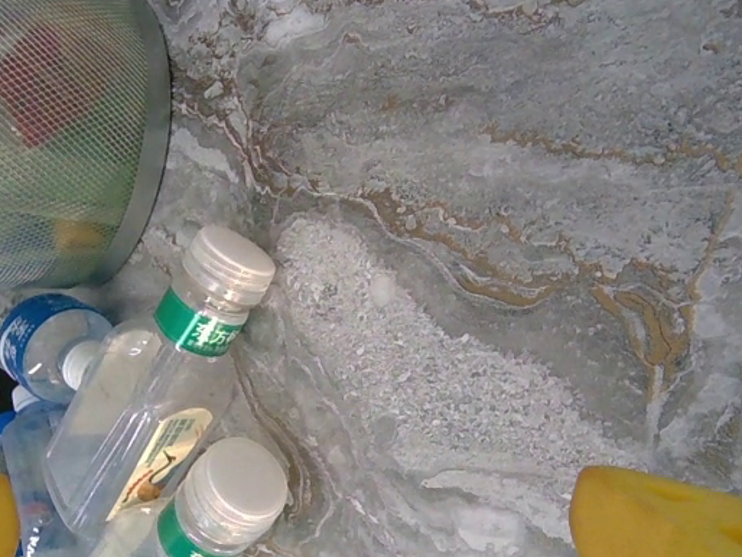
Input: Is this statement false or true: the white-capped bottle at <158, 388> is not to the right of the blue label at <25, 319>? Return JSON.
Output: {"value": "false"}
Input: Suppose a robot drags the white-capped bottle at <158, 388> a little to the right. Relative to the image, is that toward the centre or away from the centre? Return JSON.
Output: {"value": "toward the centre"}
